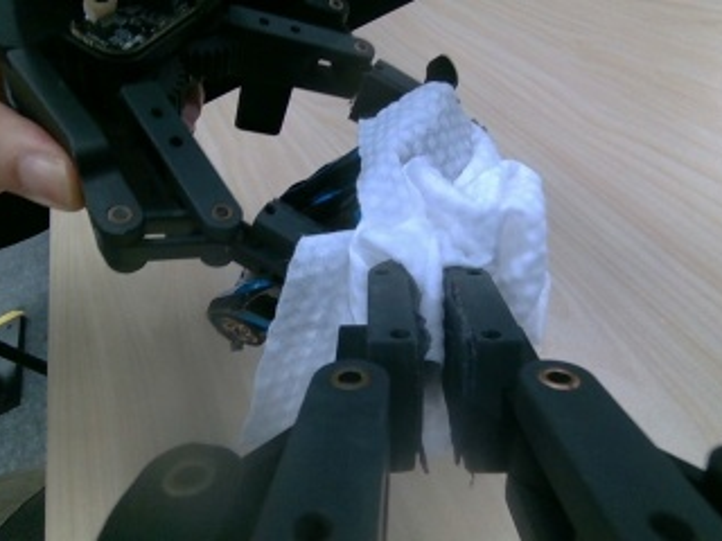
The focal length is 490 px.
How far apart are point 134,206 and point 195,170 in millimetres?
18

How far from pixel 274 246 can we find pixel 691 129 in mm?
271

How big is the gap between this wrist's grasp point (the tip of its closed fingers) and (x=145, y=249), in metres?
0.066

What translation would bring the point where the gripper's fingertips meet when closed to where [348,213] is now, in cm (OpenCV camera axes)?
(-1.7, -2.4, 3.6)

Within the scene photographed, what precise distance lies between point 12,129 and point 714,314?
0.255 m

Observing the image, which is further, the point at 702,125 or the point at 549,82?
the point at 549,82

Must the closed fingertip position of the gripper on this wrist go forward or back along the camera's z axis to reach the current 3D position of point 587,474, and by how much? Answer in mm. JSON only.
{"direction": "back", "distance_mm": 62}

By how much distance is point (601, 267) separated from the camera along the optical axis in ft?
0.766

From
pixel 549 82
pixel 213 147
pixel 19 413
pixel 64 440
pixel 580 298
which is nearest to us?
pixel 580 298

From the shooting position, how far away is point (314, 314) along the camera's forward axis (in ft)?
0.344

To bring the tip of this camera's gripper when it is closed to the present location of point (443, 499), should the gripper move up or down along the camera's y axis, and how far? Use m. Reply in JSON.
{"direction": "down", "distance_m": 0.083}

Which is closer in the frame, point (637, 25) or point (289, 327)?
point (289, 327)

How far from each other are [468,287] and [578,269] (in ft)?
0.564

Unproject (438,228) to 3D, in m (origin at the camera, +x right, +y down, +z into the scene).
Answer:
(0.016, -0.009, 0.101)

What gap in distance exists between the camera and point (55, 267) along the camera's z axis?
1.194 ft

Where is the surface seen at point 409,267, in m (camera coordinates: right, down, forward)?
(0.010, -0.001, 0.097)

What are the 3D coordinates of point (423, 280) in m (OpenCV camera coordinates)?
(0.012, 0.002, 0.097)

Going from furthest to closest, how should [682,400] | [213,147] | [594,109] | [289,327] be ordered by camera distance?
[213,147]
[594,109]
[682,400]
[289,327]

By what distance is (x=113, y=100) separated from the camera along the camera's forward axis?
0.436 feet

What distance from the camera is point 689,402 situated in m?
0.185

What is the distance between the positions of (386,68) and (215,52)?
56 mm

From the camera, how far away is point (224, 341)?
0.272 meters

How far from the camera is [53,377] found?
0.296m

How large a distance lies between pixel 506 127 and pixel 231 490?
31.1 centimetres

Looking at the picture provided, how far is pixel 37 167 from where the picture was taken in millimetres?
119

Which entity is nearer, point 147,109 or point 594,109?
point 147,109

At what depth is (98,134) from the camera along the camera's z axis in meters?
0.116
